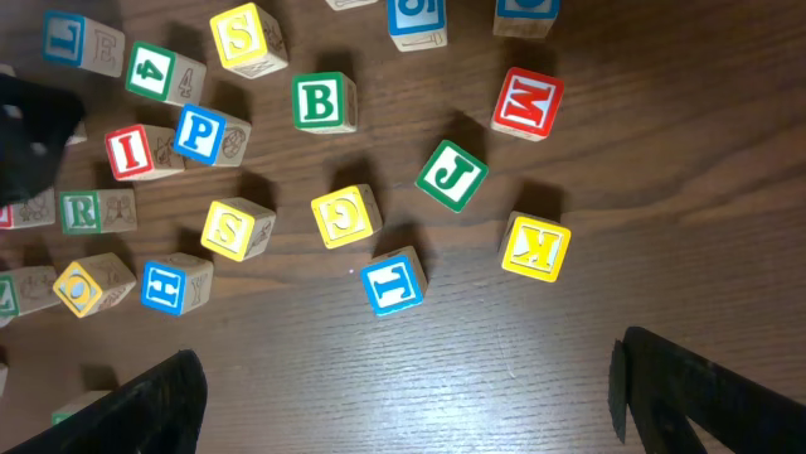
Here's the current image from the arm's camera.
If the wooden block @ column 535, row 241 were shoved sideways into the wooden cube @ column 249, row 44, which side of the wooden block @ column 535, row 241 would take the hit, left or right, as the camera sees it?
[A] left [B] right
[A] left

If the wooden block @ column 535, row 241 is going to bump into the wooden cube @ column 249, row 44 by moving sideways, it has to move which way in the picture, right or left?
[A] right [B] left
[B] left

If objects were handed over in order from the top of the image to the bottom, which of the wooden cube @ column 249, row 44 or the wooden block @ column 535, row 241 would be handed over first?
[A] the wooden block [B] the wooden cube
[B] the wooden cube

